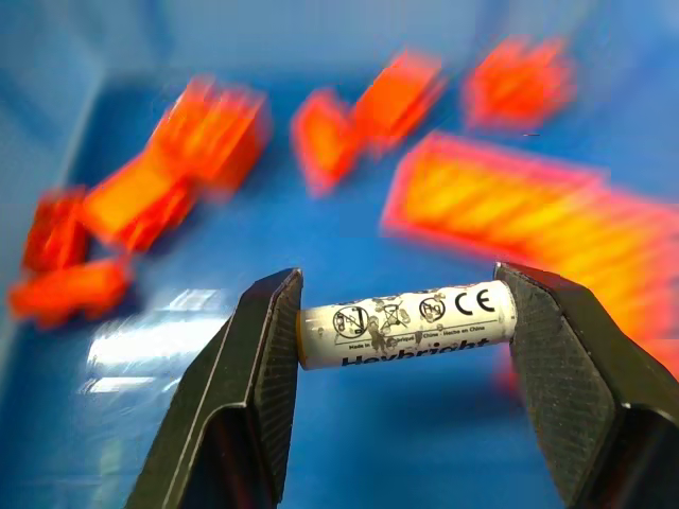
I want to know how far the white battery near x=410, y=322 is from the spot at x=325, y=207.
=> 8.3 cm
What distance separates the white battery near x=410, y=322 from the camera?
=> 9.1 cm
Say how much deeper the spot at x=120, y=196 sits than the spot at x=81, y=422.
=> 2.1 cm
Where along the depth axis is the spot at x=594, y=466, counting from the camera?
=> 6.2 cm
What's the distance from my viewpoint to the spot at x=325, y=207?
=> 16.5 cm
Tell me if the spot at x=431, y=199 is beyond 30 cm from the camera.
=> No
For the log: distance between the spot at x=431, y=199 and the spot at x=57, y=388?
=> 14.0 cm
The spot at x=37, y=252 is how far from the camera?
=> 14.3 cm
